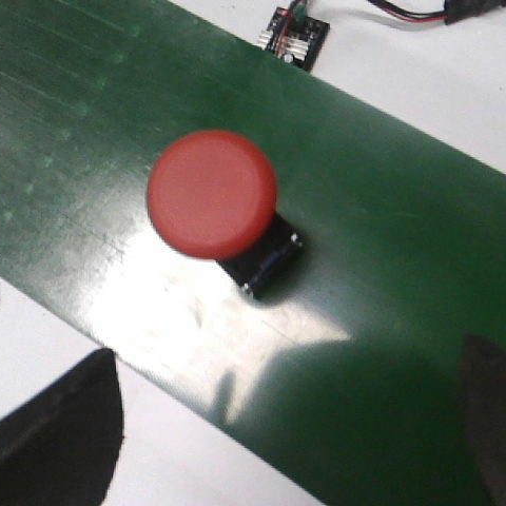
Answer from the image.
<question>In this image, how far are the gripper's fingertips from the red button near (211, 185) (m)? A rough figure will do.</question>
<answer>0.06</answer>
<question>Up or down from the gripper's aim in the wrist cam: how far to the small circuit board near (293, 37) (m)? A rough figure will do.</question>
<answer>0.08 up</answer>
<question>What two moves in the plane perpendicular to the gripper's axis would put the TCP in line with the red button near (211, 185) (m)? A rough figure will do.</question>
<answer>0.02 left, 0.04 up</answer>
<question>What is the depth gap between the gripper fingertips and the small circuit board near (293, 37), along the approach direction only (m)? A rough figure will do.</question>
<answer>0.23</answer>
